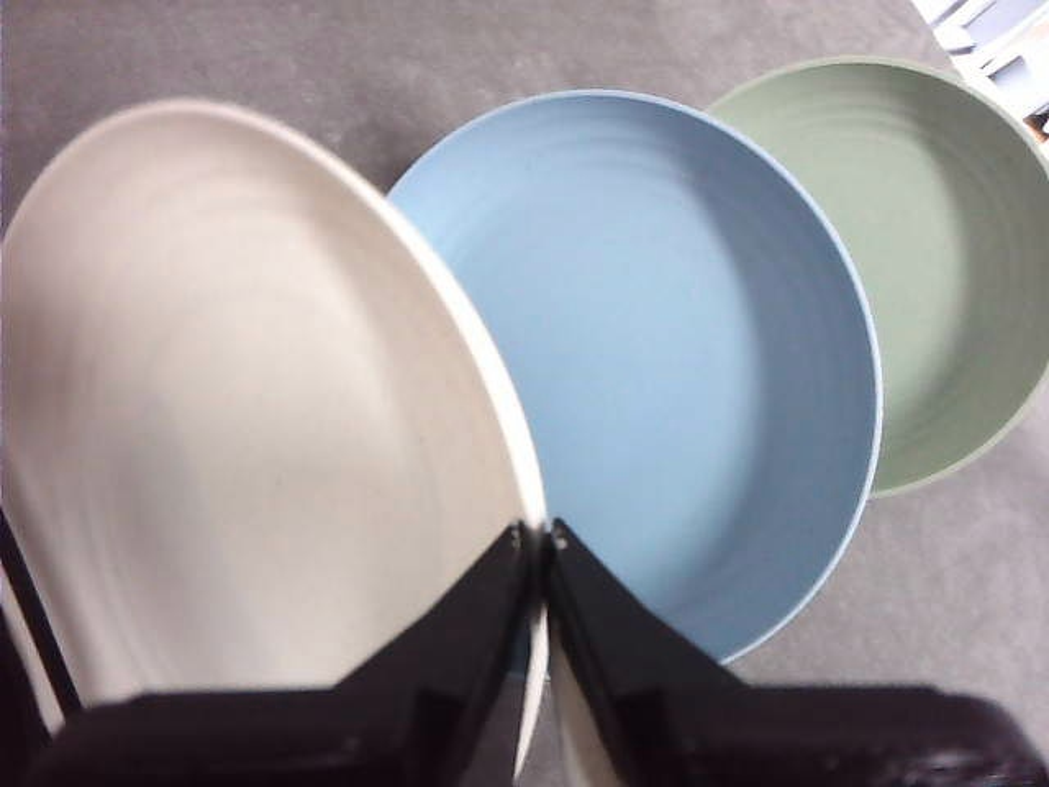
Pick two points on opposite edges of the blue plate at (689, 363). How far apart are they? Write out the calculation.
Physical size ≈ 18.0 cm
Edge pixels: (552, 95), (809, 599)
Size in the image = √((809 - 552)² + (599 - 95)²) = 566 px
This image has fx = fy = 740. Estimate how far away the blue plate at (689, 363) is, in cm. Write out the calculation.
Depth = focal length · physical size / size in the image = 740 · 18.0 / 566 = 23.5 cm
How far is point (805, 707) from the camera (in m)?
0.055
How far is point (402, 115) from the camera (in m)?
0.420
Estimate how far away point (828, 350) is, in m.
0.225
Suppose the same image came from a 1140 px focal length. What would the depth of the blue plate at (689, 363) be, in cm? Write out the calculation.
Depth = focal length · physical size / size in the image = 1140 · 18.0 / 566 = 36.3 cm
